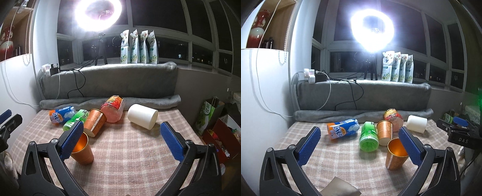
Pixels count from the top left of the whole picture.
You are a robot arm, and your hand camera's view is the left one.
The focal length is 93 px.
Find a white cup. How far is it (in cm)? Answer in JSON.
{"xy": [143, 116], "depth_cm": 29.2}
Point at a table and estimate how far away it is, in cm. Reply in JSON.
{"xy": [135, 158], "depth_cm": 20.8}
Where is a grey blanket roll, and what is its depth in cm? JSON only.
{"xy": [135, 100], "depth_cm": 41.3}
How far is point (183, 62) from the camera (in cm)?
105.3
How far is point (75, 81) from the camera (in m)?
0.436
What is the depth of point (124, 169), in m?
0.179
